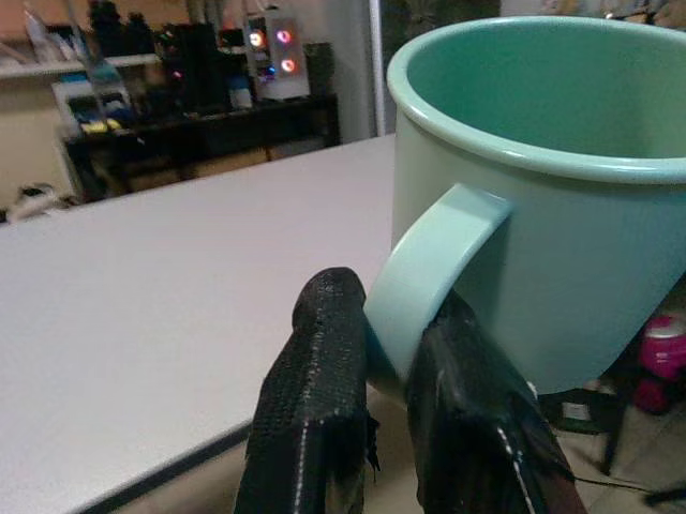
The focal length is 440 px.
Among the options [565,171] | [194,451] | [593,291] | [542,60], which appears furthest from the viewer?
[194,451]

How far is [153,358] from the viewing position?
0.35 meters

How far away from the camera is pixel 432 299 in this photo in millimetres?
70

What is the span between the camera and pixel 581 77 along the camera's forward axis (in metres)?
0.13

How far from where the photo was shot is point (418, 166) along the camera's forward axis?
95mm

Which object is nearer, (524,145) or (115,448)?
(524,145)

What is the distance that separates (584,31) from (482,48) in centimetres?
2.8

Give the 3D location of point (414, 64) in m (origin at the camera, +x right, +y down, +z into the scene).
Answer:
(0.017, -0.048, 0.108)

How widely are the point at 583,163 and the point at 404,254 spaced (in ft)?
0.10

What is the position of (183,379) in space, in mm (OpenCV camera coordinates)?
(-123, 93, 329)

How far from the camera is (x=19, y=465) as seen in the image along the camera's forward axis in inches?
10.71

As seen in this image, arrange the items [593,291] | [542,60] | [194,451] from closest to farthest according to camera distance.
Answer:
1. [593,291]
2. [542,60]
3. [194,451]

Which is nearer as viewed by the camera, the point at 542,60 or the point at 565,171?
the point at 565,171

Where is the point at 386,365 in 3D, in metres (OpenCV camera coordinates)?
(0.007, 0.019, 0.075)

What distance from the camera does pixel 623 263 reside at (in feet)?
0.28

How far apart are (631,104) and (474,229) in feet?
0.28

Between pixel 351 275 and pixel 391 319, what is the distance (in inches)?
0.62

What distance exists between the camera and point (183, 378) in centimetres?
33.0

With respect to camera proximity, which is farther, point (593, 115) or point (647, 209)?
point (593, 115)

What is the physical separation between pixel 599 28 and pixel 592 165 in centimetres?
7.6

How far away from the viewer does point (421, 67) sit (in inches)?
4.45

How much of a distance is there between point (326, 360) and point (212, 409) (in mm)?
270

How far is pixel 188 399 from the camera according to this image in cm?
31.0
